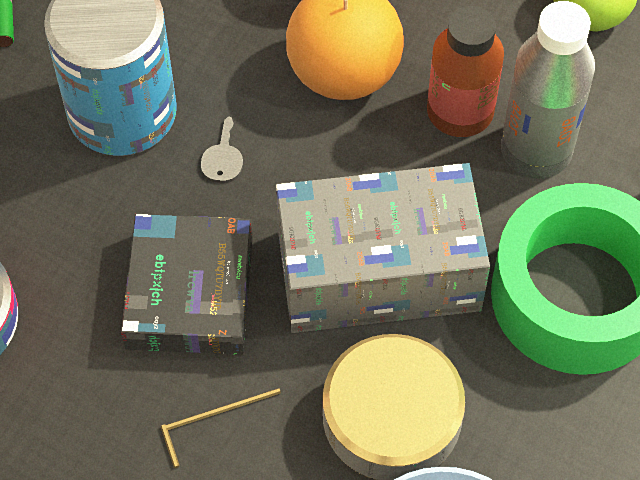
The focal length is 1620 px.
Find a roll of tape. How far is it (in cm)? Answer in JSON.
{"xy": [542, 320], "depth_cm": 97.0}
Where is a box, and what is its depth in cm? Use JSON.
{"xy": [188, 284], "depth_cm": 100.6}
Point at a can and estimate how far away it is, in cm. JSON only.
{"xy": [392, 406], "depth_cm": 95.8}
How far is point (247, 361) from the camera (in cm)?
101.0
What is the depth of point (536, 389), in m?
1.001
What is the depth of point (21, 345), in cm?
101.5
